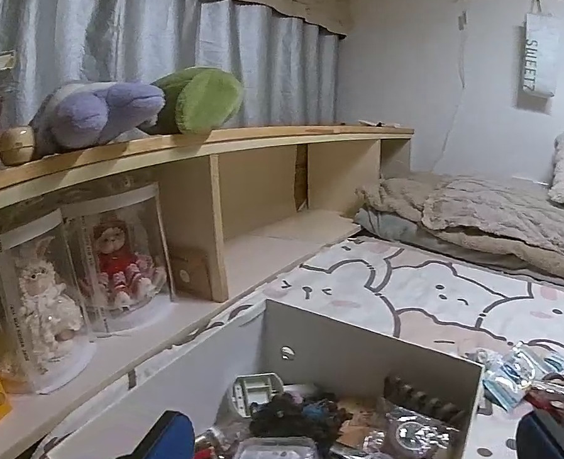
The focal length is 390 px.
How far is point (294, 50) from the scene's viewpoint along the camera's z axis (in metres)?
1.202

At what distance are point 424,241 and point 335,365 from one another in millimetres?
667

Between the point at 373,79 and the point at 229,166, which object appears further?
the point at 373,79

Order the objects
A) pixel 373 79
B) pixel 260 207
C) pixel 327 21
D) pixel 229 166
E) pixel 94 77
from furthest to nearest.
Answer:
pixel 373 79, pixel 327 21, pixel 260 207, pixel 229 166, pixel 94 77

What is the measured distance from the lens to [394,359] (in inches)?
14.61

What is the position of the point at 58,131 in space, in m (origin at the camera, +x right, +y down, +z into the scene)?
(-0.241, -0.114, 0.354)

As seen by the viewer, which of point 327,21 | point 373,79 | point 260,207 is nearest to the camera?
point 260,207

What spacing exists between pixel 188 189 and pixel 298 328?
0.994 feet

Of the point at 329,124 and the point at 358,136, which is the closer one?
the point at 358,136

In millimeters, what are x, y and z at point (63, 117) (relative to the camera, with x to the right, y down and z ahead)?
(-228, -124, 343)

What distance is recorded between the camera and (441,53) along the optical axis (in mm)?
1258

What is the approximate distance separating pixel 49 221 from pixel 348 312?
50.7cm

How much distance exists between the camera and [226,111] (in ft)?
1.763

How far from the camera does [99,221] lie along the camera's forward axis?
0.578 metres

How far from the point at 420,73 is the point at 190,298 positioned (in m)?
1.189

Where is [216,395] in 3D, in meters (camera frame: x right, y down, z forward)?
(-0.077, 0.177, 0.391)

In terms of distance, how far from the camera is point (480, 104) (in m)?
1.223

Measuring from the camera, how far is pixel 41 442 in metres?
0.351

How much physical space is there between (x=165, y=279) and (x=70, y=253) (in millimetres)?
186

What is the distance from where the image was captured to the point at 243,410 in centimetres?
38.5

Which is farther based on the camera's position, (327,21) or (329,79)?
(329,79)

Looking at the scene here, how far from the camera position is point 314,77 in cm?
132.3

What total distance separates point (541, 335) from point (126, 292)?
737 millimetres
